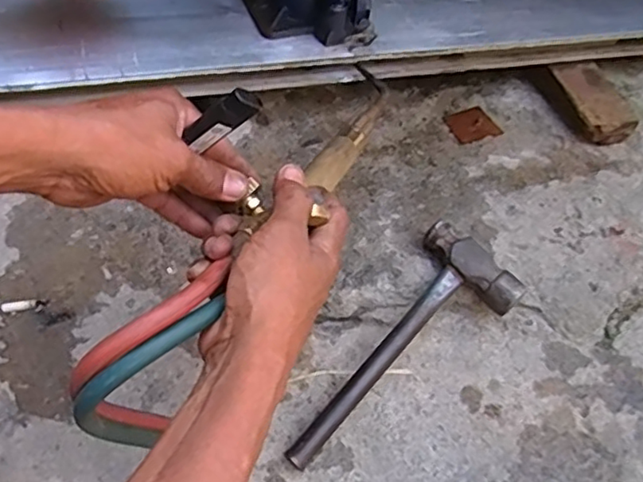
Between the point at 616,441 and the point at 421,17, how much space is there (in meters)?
0.49

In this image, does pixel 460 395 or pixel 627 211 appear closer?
pixel 460 395

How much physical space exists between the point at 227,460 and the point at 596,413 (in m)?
0.42

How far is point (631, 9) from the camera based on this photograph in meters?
0.77

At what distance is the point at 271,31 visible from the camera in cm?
66.5

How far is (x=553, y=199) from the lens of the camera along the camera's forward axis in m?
0.68

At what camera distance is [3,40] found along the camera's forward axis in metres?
0.62

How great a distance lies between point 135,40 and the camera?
0.64m

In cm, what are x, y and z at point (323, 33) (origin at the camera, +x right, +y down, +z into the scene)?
(0.2, -21.9, 66.0)

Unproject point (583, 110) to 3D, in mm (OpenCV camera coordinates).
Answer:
(297, -148, 718)

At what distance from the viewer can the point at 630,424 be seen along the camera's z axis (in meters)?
0.59

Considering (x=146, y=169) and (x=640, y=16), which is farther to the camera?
(x=640, y=16)

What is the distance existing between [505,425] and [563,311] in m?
0.13

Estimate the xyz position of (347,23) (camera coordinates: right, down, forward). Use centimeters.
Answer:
(2.7, -23.0, 66.3)

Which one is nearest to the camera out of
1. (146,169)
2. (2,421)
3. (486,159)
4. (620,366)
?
(146,169)

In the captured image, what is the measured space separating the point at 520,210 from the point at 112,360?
47.9 cm

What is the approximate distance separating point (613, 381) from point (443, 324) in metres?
0.17

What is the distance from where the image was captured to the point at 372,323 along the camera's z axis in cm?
62.1

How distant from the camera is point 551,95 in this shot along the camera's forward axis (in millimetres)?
779

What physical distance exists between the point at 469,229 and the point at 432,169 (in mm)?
89

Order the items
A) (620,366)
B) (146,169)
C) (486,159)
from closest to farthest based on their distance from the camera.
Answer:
(146,169)
(620,366)
(486,159)

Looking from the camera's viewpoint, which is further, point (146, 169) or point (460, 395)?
point (460, 395)

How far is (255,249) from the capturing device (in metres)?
0.36
